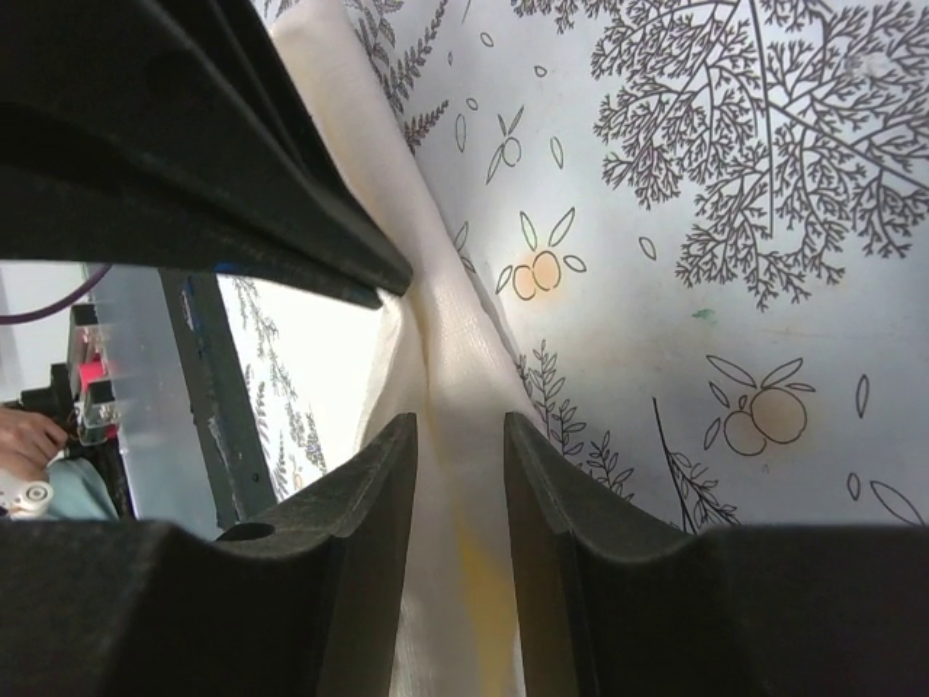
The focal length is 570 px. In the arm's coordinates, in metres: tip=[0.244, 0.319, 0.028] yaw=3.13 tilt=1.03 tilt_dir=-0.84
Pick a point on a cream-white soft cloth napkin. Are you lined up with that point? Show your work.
Cream-white soft cloth napkin: at (443, 363)
Going straight down, the gripper lands at: (478, 423)
Error right in the picture ≈ -0.011 m
Error up in the picture ≈ 0.015 m
Picture right, in the arm's axes = (cos(yaw), sin(yaw)) = (cos(3.13), sin(3.13)) = (-1.000, 0.012)
Picture up, in the arm's axes = (-sin(yaw), cos(yaw)) = (-0.012, -1.000)
Move = error right × picture right + error up × picture up = -0.011 × (-1.000, 0.012) + 0.015 × (-0.012, -1.000) = (0.011, -0.015) m
Goal = tip + move = (0.244, 0.319) + (0.011, -0.015) = (0.255, 0.304) m
Distance to move = √(0.011² + (-0.015)²) = 0.019 m
Lined up (within 0.02 m)? 0.019 < 0.02, so yes
